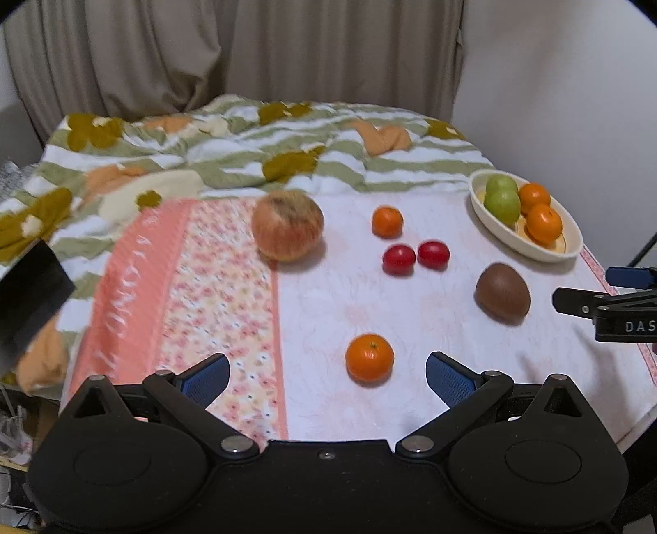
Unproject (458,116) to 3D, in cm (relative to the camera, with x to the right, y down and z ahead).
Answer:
(63.0, -82.2, 122.8)

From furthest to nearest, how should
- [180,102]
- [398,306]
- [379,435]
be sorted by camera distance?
[180,102] → [398,306] → [379,435]

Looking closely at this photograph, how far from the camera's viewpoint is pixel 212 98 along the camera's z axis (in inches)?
44.76

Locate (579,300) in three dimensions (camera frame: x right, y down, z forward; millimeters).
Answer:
(181, 10, 166)

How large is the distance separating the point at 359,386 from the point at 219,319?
0.442ft

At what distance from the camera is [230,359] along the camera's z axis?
0.239 meters

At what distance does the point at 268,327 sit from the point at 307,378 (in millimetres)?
57

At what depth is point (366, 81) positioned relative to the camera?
4.067 feet

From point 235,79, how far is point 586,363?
1.513 metres

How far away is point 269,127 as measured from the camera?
3.163ft

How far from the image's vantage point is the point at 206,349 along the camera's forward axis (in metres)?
0.243

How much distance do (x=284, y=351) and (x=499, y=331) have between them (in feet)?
0.681

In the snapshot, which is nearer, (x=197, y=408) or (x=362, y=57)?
(x=197, y=408)

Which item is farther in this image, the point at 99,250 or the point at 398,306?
the point at 99,250

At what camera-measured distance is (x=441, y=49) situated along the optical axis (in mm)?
1068

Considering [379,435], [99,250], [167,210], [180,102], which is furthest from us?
[180,102]

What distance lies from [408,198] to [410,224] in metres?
0.058

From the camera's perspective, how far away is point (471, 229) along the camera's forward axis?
0.369 metres

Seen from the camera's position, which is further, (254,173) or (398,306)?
(254,173)

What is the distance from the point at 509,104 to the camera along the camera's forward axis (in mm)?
884

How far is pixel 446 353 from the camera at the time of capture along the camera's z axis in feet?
0.830

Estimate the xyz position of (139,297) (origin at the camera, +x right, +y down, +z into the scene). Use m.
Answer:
(-0.190, 0.011, 0.268)

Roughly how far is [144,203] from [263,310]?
0.574m
